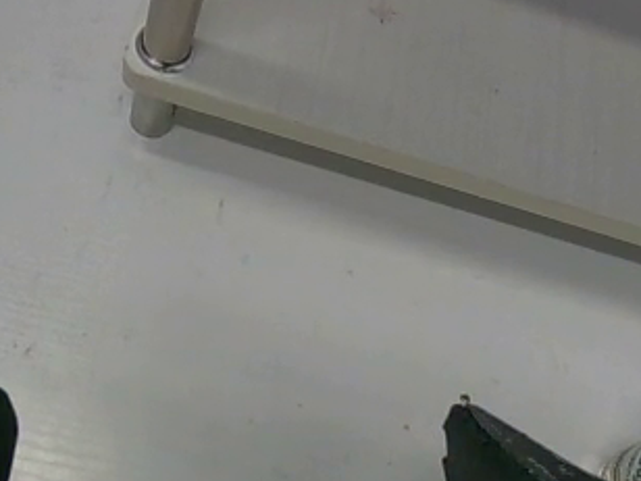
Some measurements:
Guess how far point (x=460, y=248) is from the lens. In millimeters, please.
It's about 505 mm away.
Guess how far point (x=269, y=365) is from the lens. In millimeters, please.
Point (x=269, y=365) sits about 437 mm away.
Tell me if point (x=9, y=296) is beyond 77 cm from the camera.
No
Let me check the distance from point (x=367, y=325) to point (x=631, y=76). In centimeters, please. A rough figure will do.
Just about 22 cm.
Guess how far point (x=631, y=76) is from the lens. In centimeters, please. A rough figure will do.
The camera is 52 cm from point (x=631, y=76).
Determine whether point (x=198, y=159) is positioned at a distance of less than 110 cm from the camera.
Yes
